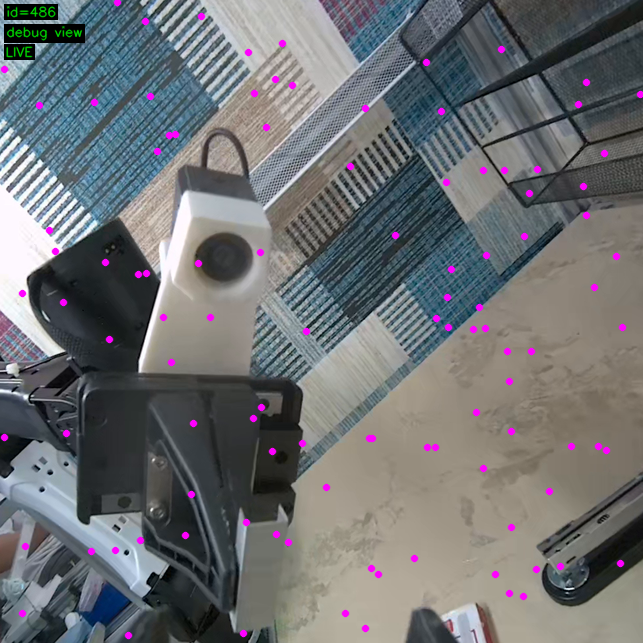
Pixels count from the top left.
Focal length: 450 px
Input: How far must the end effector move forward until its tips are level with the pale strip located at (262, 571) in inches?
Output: 1.2 inches
